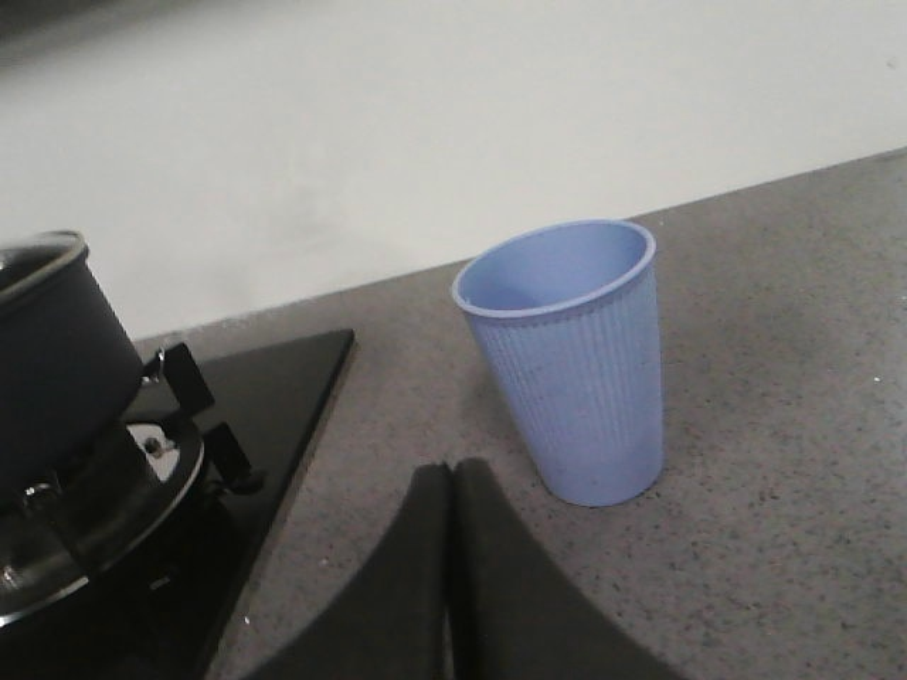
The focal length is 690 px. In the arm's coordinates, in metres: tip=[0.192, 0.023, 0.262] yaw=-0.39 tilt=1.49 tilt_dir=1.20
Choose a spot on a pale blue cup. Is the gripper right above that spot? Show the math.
Pale blue cup: pixel (574, 361)
Spot straight below the gripper: below the image
Error right in the image ≈ 0.029 m
Error up in the image ≈ 0.130 m
Image right, in the arm's axes = (cos(yaw), sin(yaw)) = (cos(-0.39), sin(-0.39)) = (0.925, -0.380)
Image up, in the arm's axes = (-sin(yaw), cos(yaw)) = (0.380, 0.925)
Move = error right · image right + error up · image up = 0.029 · (0.925, -0.380) + 0.130 · (0.380, 0.925) = (0.076, 0.109) m
New position = tip + move = (0.192, 0.023) + (0.076, 0.109) = (0.268, 0.132) m
Length of the move = √(0.076² + 0.109²) = 0.133 m
Lined up (within 0.02 m)? 0.133 ≥ 0.02, so no
